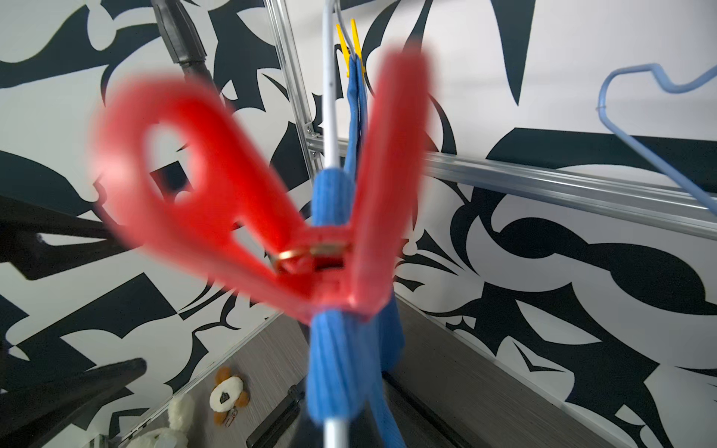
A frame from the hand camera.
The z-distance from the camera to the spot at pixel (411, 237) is 0.582 metres.
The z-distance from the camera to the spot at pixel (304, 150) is 0.687 metres.
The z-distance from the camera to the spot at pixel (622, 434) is 0.413 metres.
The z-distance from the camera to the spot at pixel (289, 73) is 0.586 metres.
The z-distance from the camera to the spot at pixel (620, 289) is 0.334 metres.
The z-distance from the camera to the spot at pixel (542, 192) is 0.324 metres.
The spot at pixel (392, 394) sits 0.074 metres from the camera.
